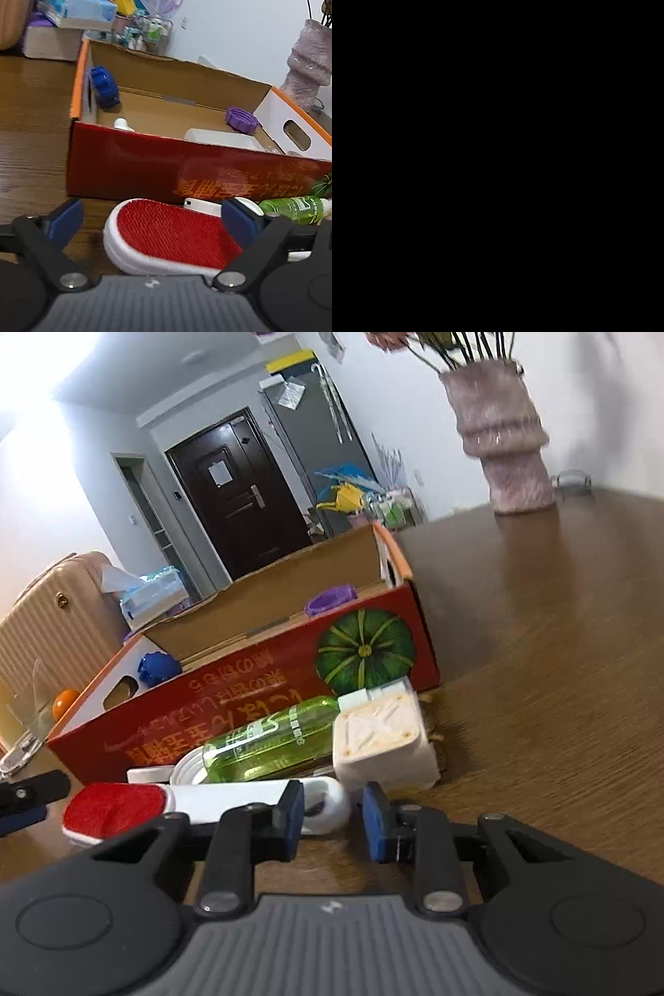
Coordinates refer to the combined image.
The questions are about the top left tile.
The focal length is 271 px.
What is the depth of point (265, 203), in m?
0.227
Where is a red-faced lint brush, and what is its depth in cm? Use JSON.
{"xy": [173, 233], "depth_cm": 16.7}
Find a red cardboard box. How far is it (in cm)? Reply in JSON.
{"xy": [191, 176], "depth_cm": 21.2}
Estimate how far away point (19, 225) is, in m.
0.089
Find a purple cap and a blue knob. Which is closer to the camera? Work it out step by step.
Purple cap: pixel (242, 120), depth: about 39.3 cm
Blue knob: pixel (104, 85), depth: about 31.0 cm
Compare the depths: 31.0 < 39.3
Closer: blue knob
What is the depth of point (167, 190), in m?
0.217
